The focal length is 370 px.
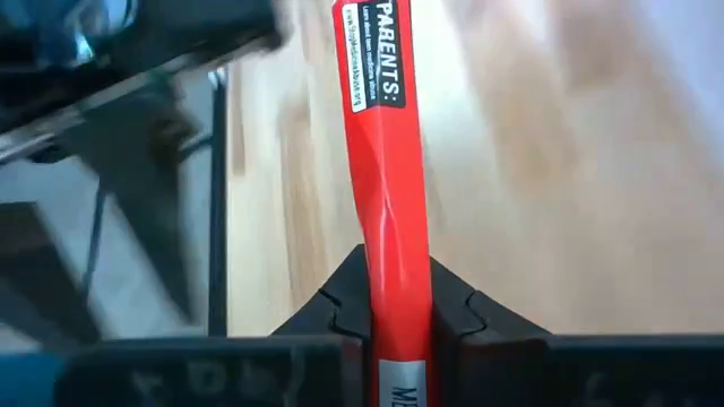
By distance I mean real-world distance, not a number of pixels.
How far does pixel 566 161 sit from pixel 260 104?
0.794 ft

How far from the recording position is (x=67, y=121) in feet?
0.357

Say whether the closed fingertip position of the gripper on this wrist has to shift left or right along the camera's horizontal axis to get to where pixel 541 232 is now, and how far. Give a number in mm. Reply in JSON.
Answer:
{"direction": "right", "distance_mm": 86}

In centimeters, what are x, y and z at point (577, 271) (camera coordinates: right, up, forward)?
(10.9, -3.5, 18.4)

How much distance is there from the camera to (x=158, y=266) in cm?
12.1

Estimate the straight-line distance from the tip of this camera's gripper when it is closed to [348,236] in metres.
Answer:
0.138

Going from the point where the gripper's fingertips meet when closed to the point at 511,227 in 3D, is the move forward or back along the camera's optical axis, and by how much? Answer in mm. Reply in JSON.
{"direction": "forward", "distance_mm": 94}

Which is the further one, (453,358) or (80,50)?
(80,50)

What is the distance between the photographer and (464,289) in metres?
0.075

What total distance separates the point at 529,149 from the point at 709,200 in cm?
8.2

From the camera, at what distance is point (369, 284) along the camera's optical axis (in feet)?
0.247

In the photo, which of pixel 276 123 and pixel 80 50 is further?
pixel 276 123

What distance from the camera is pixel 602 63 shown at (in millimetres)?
204

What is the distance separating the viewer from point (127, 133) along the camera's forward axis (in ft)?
0.394

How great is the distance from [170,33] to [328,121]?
0.168 m

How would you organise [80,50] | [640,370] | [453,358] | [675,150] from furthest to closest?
[675,150] → [80,50] → [453,358] → [640,370]

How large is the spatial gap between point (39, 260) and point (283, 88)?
8.94 inches

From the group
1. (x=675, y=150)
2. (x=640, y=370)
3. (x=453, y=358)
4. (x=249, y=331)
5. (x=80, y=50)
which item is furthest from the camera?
(x=249, y=331)

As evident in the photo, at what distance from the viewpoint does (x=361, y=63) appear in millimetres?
68

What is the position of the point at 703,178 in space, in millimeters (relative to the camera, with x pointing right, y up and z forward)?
(161, 12, 171)

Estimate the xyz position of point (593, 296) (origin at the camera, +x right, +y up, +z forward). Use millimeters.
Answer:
(114, -46, 178)

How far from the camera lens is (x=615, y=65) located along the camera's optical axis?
0.200 metres

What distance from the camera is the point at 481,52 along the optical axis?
0.786 feet

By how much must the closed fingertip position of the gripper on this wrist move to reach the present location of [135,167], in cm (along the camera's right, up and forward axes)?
(-8.5, 3.0, 1.1)

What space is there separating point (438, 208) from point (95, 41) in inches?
7.06

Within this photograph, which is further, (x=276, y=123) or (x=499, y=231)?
(x=276, y=123)
